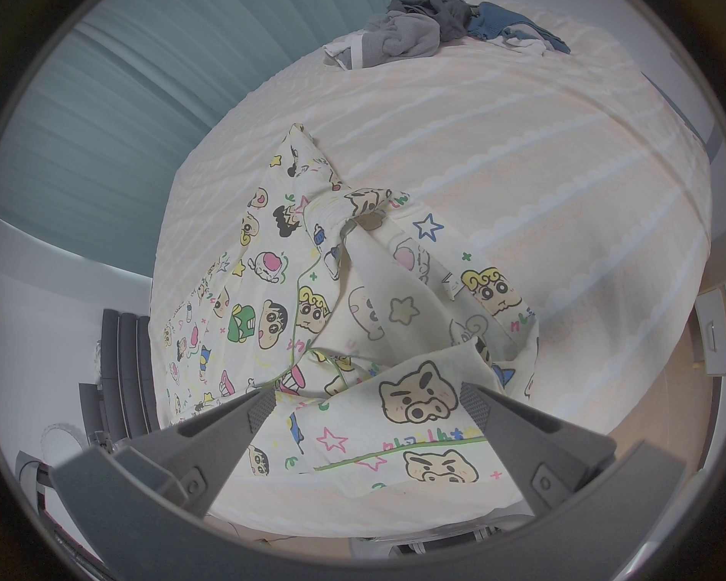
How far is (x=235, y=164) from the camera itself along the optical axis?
35.9cm

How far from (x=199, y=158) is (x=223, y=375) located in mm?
885

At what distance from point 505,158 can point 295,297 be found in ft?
0.877

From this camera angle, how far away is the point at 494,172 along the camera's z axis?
15.7 cm

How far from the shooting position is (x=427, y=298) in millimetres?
137

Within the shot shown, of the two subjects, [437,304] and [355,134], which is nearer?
[437,304]

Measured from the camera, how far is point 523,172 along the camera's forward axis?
0.145m

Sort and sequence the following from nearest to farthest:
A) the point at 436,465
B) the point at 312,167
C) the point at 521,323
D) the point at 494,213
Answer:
the point at 436,465 → the point at 521,323 → the point at 494,213 → the point at 312,167

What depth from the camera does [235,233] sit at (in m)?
0.283

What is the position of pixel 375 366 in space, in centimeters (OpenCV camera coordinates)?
(1.0, 6.1, 15.3)

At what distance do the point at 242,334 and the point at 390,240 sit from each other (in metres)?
0.204

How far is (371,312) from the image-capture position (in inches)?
6.77

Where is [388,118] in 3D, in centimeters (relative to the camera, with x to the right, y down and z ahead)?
(3.5, -24.2, 22.3)

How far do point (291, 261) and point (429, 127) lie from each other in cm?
23.6

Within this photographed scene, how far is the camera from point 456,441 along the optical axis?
0.310 feet

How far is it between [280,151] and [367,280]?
23.9 centimetres

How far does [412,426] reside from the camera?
10.8 centimetres

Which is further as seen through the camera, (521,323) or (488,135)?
(488,135)

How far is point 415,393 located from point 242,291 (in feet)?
0.747

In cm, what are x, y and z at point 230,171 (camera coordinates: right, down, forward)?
(-30.7, -27.6, 36.1)

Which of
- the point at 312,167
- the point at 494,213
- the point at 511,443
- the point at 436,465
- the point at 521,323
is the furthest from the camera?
the point at 312,167

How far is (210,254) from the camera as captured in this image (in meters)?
0.304

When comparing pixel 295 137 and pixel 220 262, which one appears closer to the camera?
pixel 295 137
